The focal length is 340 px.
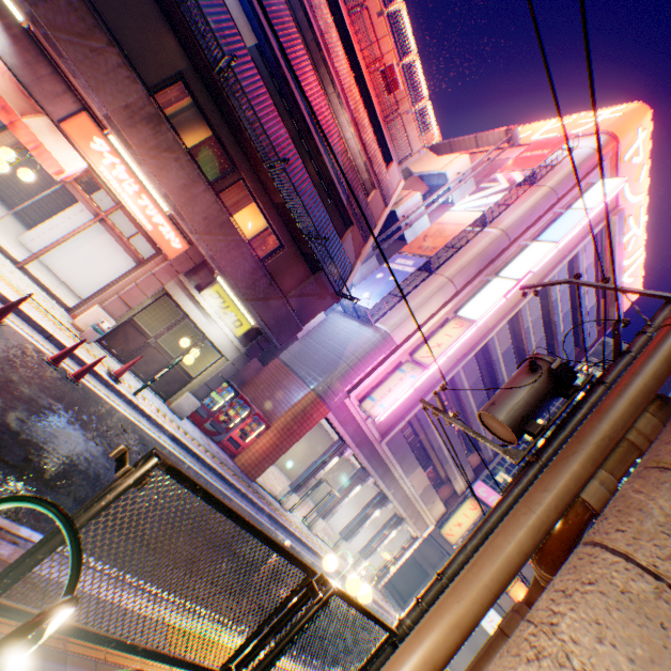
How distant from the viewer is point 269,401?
16.6 m

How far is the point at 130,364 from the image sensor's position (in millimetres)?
9663

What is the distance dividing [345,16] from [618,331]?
18833mm

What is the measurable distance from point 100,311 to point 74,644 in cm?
884

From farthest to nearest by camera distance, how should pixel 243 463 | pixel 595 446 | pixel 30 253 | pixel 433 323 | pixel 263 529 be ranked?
pixel 433 323
pixel 243 463
pixel 30 253
pixel 263 529
pixel 595 446

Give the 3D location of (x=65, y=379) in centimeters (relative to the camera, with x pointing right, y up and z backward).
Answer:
(-605, -100, -768)

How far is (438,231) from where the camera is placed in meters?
19.8

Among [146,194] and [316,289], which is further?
[316,289]

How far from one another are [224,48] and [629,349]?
12.1 metres

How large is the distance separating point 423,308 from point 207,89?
12343mm

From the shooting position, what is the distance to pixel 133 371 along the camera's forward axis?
11250 mm

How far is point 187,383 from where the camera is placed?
12.3 metres

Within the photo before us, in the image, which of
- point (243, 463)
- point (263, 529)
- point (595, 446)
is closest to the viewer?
point (595, 446)

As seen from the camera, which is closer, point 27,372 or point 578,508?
point 578,508

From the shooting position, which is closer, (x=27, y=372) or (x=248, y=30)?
(x=27, y=372)

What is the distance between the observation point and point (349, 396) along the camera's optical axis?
15955 millimetres

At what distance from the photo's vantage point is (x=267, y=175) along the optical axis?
36.0 feet

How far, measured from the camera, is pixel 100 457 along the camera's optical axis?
21.7 ft

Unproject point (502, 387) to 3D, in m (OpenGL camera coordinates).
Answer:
(3.09, -0.96, -6.30)

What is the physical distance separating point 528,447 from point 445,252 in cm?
1557

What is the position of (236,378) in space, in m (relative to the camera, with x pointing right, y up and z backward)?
(-5.32, -2.35, -18.40)

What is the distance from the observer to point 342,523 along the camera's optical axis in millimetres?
26407

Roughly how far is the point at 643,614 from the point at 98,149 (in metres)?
12.3
